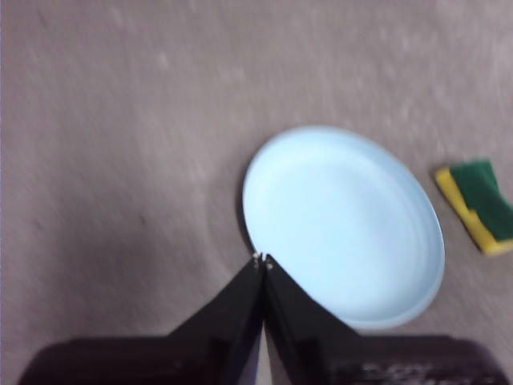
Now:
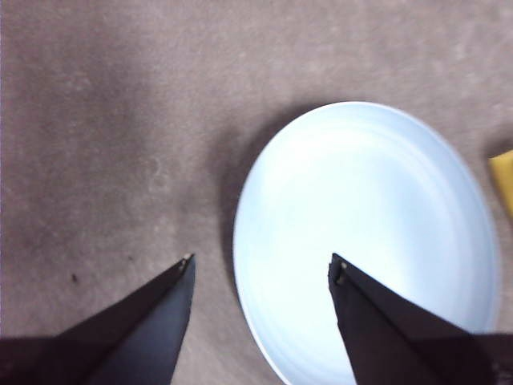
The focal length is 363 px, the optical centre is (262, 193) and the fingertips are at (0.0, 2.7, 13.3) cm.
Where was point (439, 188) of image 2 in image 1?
[393, 188]
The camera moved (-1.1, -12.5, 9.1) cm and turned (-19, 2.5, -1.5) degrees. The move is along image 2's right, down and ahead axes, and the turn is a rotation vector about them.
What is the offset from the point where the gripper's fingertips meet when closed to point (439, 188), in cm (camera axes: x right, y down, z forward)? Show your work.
Match in image 1: (393, 188)
Lens distortion: small
With the camera's turn undone = (393, 188) rotated by (19, -2.5, 1.5) degrees = (384, 67)
Disparity in y = 67 − 188 = -121 px
Pixels from centre = 67 − 193 = -126 px
Depth = (focal length × move down − pixels from centre × move ahead) / disparity = (363 × (-12.5) − (-126) × 9.1) / (-121) = (-4537.5 − (-1146.6)) / (-121) = -3390.9 / (-121) = 28.0 cm
Right of the camera ≈ 13.5 cm
Down from the camera ≈ -0.4 cm
From the fingertips = (right, down, depth) − fingertips = (13.5, -0.4, 28.0) − (0.0, 2.7, 13.3) = (13.5, -3.1, 14.7) cm
Between the fingers? no
